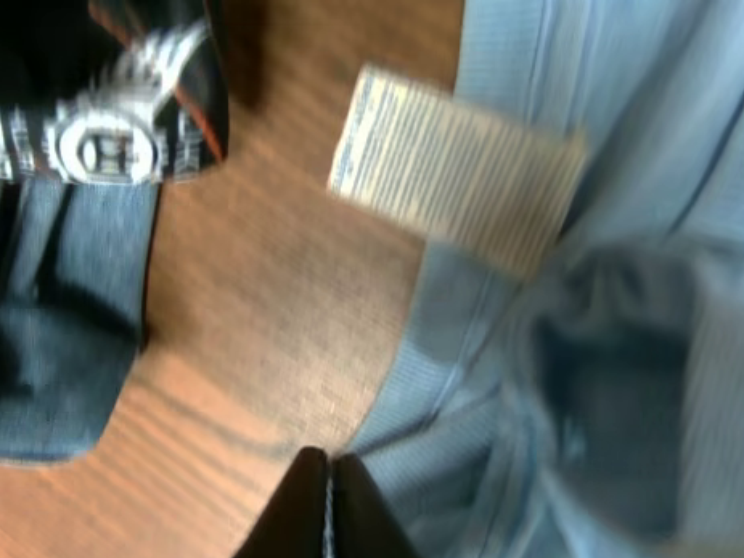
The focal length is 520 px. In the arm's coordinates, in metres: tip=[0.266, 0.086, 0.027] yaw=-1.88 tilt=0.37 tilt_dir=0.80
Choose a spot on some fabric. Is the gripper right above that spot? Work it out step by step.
Fabric: at (600, 434)
Going straight down, the gripper lands at: (378, 388)
Offset right in the image ≈ 0.048 m
Offset up in the image ≈ 0.001 m
Image right, in the arm's axes = (cos(yaw), sin(yaw)) = (cos(-1.88), sin(-1.88)) = (-0.304, -0.953)
Image up, in the arm's axes = (-sin(yaw), cos(yaw)) = (0.953, -0.304)
Move = offset right × image right + offset up × image up = 0.048 × (-0.304, -0.953) + 0.001 × (0.953, -0.304) = (-0.014, -0.046) m
Goal = tip + move = (0.266, 0.086) + (-0.014, -0.046) = (0.252, 0.040) m
Distance to move = √((-0.014)² + (-0.046)²) = 0.048 m
Lined up (within 0.02 m)? 0.048 ≥ 0.02, so no
